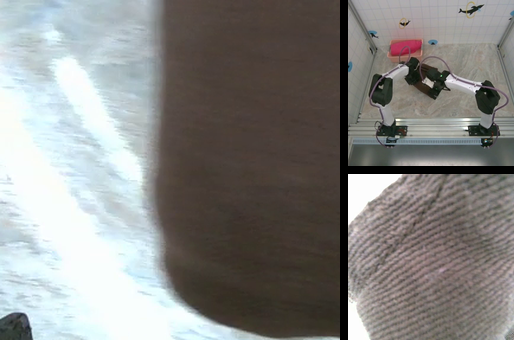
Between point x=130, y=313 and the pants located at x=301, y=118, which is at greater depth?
Point x=130, y=313

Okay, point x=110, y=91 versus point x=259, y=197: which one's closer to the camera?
Point x=259, y=197

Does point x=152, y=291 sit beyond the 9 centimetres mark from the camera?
Yes

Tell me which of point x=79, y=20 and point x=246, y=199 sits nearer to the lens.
Point x=246, y=199

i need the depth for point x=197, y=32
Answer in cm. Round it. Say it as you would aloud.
Ten centimetres

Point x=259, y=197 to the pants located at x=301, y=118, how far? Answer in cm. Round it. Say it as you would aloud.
Two centimetres

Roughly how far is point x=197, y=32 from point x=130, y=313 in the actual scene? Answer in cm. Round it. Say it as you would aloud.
Twelve centimetres

